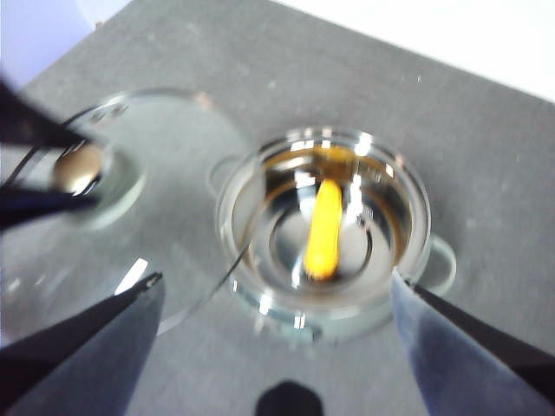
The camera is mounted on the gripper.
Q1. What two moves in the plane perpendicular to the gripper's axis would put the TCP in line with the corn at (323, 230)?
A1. right: 4.8 cm; down: 12.5 cm

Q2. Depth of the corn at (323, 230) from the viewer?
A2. 47.3 cm

